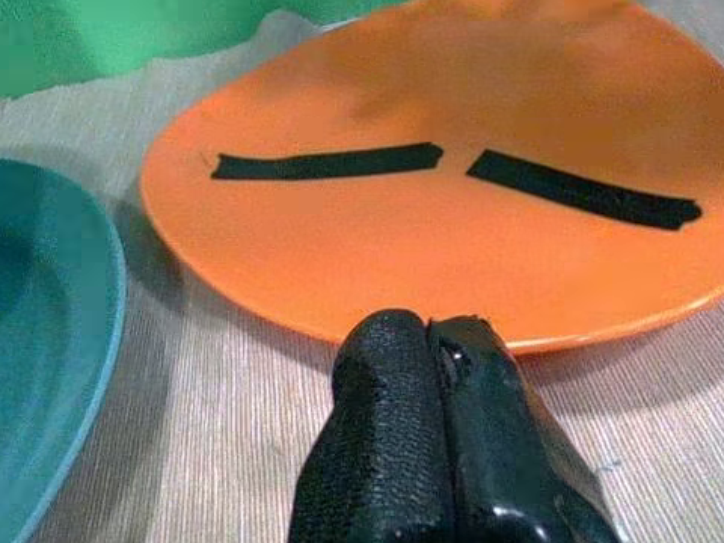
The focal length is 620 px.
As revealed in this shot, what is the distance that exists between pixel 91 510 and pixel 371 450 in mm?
134

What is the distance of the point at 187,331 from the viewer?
0.666 feet

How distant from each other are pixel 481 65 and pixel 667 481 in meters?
0.195

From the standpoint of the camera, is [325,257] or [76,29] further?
[76,29]

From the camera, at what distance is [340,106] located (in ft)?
0.899

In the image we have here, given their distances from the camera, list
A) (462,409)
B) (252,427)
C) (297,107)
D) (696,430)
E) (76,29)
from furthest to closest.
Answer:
1. (76,29)
2. (297,107)
3. (252,427)
4. (696,430)
5. (462,409)

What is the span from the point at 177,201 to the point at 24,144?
0.134 meters

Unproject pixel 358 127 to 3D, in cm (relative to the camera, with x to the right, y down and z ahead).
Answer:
(-0.2, -6.0, 26.1)

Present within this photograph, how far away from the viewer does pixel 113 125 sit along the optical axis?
0.309 metres

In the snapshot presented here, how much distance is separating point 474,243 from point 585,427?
2.81 inches

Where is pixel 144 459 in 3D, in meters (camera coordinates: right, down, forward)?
(-0.062, 0.053, 0.173)

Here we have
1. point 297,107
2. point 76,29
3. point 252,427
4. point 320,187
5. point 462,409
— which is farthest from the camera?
point 76,29

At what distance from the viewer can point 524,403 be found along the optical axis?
2.76 inches

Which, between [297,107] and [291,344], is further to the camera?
[297,107]

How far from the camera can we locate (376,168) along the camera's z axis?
0.240 m

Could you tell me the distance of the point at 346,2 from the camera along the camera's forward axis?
1.092 feet

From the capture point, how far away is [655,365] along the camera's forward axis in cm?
16.3

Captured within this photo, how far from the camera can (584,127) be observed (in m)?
0.232

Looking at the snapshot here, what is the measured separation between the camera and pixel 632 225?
192 millimetres

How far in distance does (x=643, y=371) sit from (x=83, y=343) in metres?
0.161

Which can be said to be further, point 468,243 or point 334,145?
point 334,145

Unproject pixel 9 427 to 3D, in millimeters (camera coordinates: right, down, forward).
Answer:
(-102, 46, 179)

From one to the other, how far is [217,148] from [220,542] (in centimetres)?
16.3
